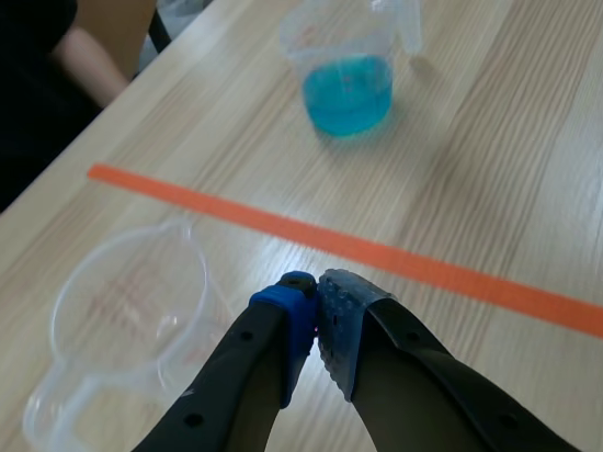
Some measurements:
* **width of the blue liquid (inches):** 2.8
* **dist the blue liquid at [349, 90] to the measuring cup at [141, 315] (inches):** 9.4
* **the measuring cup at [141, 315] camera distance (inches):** 13.1
